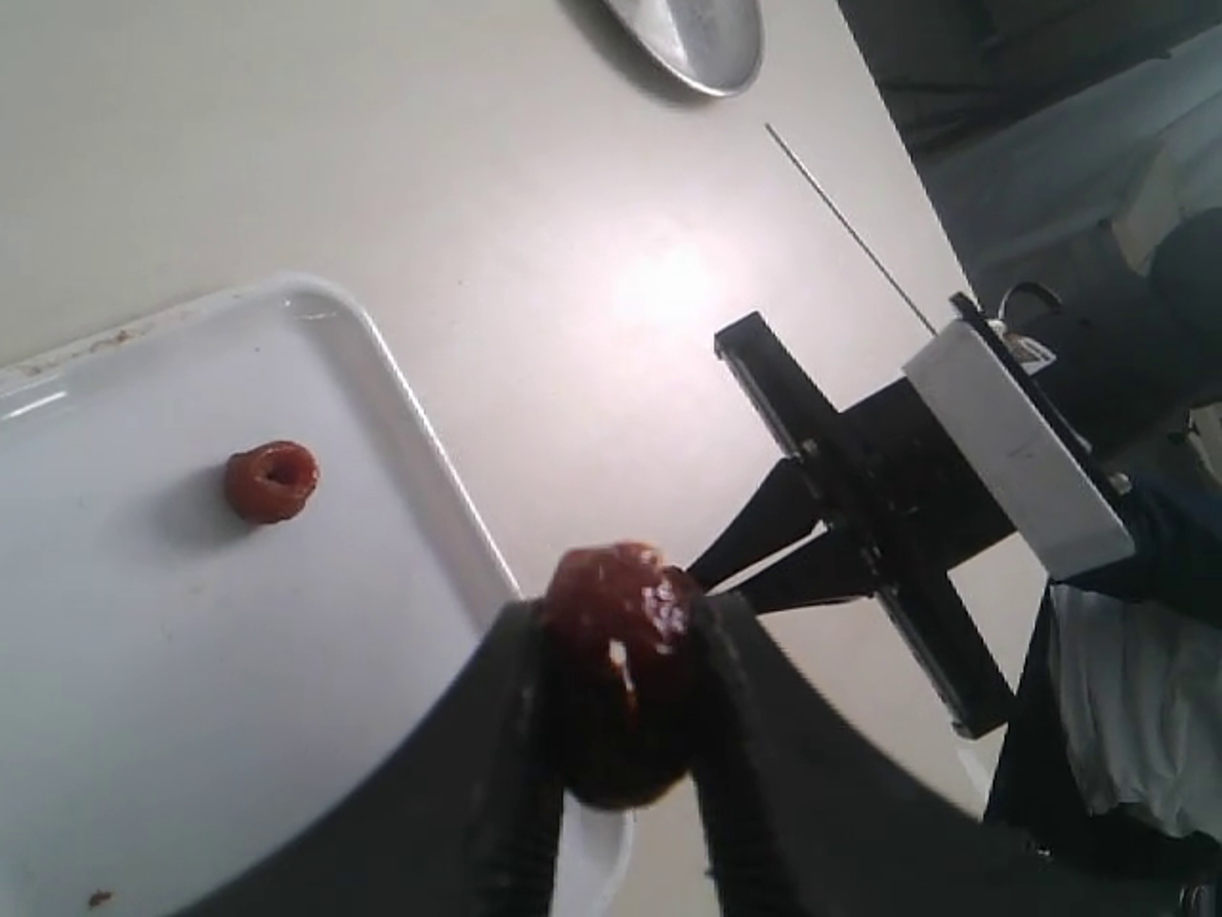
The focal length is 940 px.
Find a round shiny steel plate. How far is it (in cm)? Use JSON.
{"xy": [692, 35], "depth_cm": 61.1}
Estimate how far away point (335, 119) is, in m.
0.378
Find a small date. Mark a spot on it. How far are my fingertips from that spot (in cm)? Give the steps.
Where the fingertips would meet: pixel (620, 666), depth ≈ 12.0 cm
Small date: pixel (273, 480), depth ≈ 30.1 cm
Forward = object depth − fingertip depth = 30.1 − 12.0 = 18.1 cm
Right of the fingertips ≈ -10.8 cm
Down from the fingertips ≈ -1.1 cm
Total distance = √(forward² + right² + down²) = √(18.1² + (-10.8)² + (-1.1)²) = 21.1 cm
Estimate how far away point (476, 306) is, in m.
0.408
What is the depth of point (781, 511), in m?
0.319
